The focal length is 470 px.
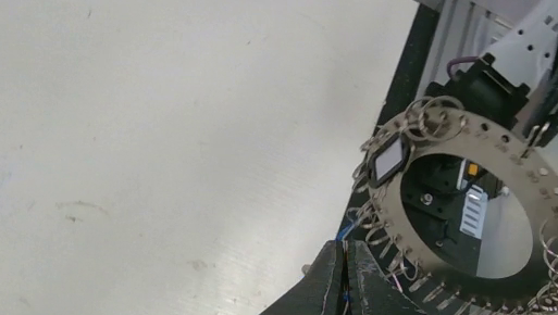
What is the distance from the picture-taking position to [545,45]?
0.41 meters

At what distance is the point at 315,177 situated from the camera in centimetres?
52.9

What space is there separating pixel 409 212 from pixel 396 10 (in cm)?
32.4

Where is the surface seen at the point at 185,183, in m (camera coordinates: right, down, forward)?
(-0.092, 0.027, 0.499)

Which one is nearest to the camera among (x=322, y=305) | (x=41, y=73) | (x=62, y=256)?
(x=322, y=305)

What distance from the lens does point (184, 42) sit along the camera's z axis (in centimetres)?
58.4

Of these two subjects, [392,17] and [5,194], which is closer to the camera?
[5,194]

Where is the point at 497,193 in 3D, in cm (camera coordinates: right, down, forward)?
(27.6, 4.5, 56.1)

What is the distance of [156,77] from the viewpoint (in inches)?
21.77

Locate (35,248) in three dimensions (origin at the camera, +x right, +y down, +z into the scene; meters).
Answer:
(-0.210, 0.080, 0.443)

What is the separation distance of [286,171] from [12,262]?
26.3 cm

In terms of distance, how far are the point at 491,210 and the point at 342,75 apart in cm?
25.3

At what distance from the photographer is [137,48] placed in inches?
22.32

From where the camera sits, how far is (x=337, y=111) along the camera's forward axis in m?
0.58

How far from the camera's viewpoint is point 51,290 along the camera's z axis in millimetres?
427

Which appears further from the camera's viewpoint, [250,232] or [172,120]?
[172,120]

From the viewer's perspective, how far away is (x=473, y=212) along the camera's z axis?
0.54 metres

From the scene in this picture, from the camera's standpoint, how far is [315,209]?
20.08 inches

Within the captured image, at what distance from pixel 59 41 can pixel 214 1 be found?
184mm

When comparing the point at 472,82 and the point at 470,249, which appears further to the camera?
the point at 470,249

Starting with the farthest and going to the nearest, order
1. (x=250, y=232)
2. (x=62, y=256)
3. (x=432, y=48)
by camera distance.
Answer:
(x=432, y=48) > (x=250, y=232) > (x=62, y=256)

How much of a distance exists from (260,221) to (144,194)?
0.12m

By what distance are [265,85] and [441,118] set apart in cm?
36.2
